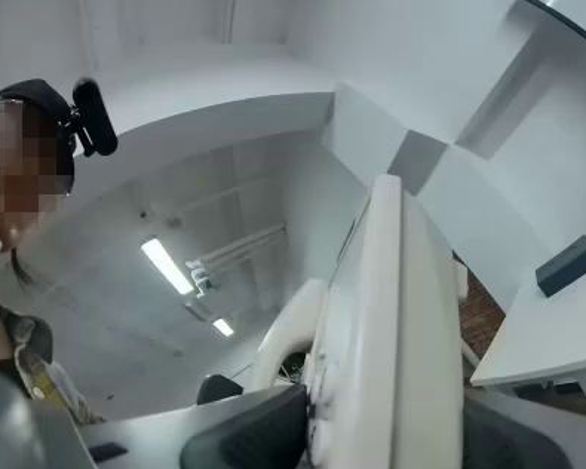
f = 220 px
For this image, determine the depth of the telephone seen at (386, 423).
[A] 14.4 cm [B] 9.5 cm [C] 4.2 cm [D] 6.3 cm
[C] 4.2 cm
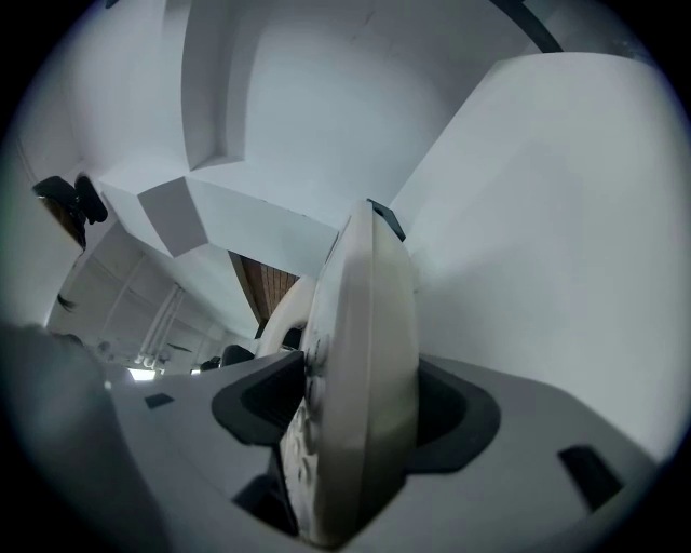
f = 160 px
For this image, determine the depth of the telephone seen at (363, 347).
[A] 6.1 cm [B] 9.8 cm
[A] 6.1 cm
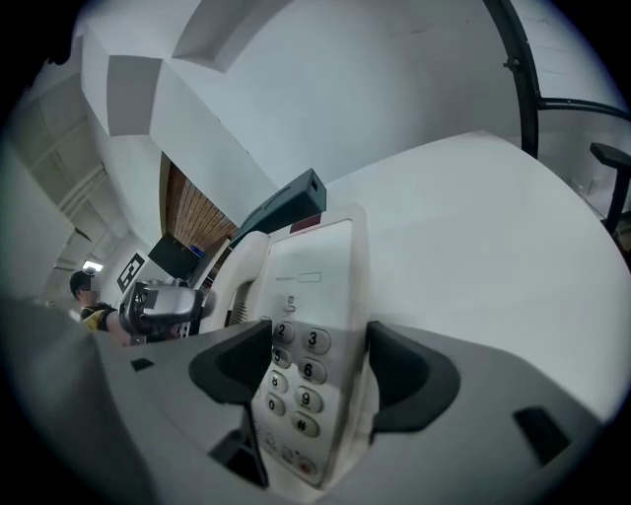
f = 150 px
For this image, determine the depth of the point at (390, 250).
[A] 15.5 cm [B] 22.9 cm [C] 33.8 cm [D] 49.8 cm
[A] 15.5 cm
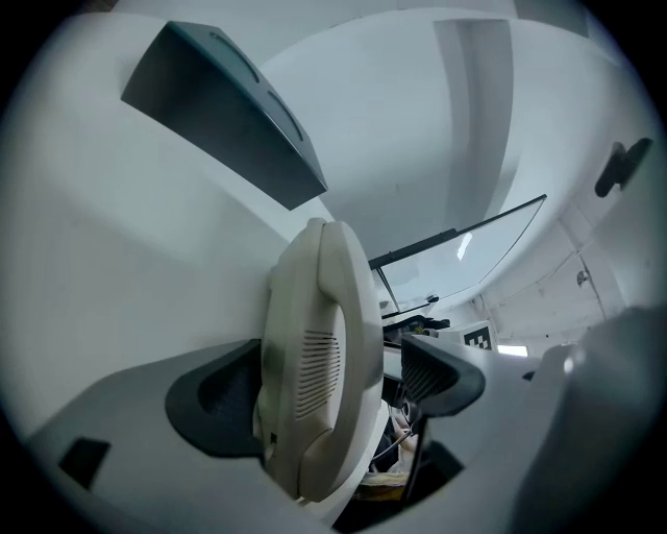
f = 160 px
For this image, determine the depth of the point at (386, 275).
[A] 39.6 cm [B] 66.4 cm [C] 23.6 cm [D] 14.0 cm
[B] 66.4 cm
